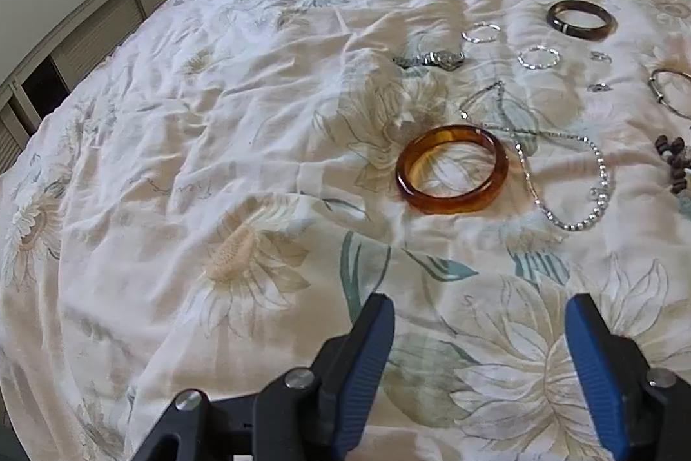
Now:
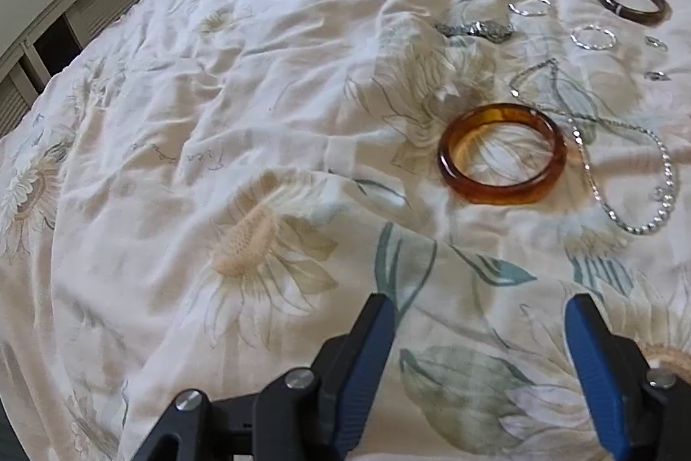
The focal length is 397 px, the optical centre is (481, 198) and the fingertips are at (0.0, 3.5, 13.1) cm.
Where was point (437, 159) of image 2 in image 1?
[395, 179]
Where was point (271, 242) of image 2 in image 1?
[254, 253]
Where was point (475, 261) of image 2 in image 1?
[425, 261]
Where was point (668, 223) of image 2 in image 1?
[602, 219]
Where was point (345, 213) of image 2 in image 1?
[314, 226]
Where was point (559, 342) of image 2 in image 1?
[501, 327]
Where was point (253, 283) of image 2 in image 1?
[239, 286]
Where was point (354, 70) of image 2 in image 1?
[322, 105]
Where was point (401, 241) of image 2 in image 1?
[360, 246]
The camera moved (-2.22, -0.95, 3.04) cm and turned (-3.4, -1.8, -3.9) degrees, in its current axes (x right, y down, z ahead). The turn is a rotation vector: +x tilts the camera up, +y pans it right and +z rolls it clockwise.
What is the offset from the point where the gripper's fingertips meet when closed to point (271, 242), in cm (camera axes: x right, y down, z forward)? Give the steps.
In image 1: (254, 253)
Lens distortion: significant, but it mostly cancels in the depth
With the camera's turn undone = (254, 253) rotated by (3.4, 1.8, 3.9) degrees = (269, 214)
Parallax in y = 214 - 242 = -28 px
Pixels from centre = 214 - 198 = 16 px
Depth = (focal length · move down - pixels from centre · move ahead) / parallax = (397 · (-0.95) - 16 · 3.04) / (-28) = (-377.15 - 48.64) / (-28) = -425.79 / (-28) = 15.2 cm
Right of the camera ≈ -9.0 cm
Down from the camera ≈ 1.9 cm
From the fingertips = (right, down, depth) - fingertips = (-9.0, 1.9, 15.2) - (0.0, 3.5, 13.1) = (-9.0, -1.6, 2.1) cm
If I closed now, would that point be between the fingertips? no
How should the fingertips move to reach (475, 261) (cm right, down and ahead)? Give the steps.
In image 1: (425, 261)
Lens distortion: small
With the camera's turn undone = (425, 261) rotated by (3.4, 1.8, 3.9) degrees = (435, 233)
Parallax in x = 435 - 475 = -40 px
Pixels from centre = 435 - 481 = -46 px
Depth = (focal length · move right - pixels from centre · move ahead) / parallax = (397 · (-2.22) - (-46) · 3.04) / (-40) = (-881.34 - (-139.84)) / (-40) = -741.5 / (-40) = 18.5 cm
Right of the camera = (x - centre x) · depth / focal length = (475 - 481) · 18.5 / 397 = -0.3 cm
Down from the camera = (y - centre y) · depth / focal length = (261 - 198) · 18.5 / 397 = 2.9 cm
From the fingertips = (right, down, depth) - fingertips = (-0.3, 2.9, 18.5) - (0.0, 3.5, 13.1) = (-0.3, -0.6, 5.4) cm
If I closed now, would that point be between the fingertips? no
